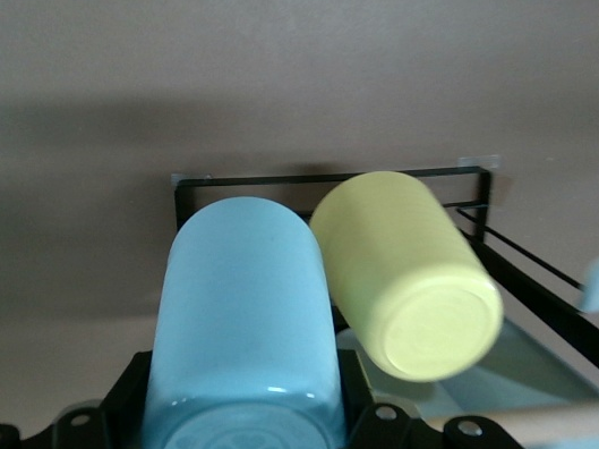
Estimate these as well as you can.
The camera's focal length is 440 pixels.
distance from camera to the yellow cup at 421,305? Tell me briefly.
Estimated at 0.180 m.
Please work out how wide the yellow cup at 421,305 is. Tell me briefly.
About 0.065 m, judging by the image.
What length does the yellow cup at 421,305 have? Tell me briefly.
0.106 m end to end.
